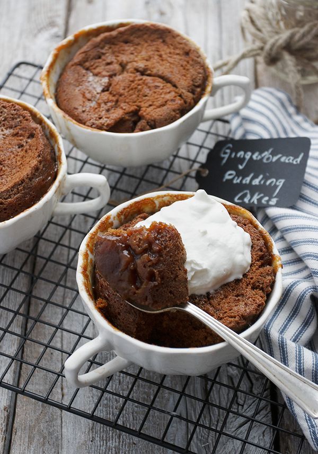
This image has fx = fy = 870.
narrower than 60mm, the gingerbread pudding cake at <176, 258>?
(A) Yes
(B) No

(B) No

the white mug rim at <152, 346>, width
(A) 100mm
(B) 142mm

(A) 100mm

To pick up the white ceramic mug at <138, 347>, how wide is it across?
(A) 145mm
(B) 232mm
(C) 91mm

(C) 91mm

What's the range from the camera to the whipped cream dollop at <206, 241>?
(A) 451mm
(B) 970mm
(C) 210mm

(A) 451mm

